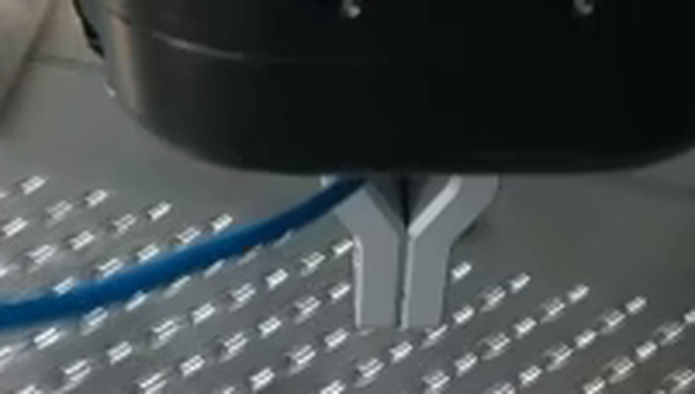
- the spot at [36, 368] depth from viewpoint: 27.5 cm.
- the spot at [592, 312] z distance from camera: 34.0 cm.
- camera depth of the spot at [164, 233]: 32.4 cm.
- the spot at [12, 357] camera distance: 27.6 cm.
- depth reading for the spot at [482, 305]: 33.7 cm.
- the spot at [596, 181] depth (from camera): 39.7 cm.
